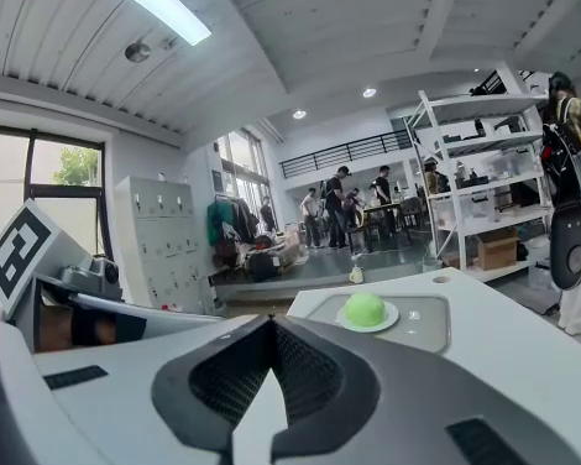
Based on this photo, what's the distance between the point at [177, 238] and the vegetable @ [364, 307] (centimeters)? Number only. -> 213.9
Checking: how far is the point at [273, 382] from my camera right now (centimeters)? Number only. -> 29.2
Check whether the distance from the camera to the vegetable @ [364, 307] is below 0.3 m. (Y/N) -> N
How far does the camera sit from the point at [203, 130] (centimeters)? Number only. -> 245.7
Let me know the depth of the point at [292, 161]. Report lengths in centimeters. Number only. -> 454.1
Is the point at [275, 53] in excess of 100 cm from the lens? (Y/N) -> Y
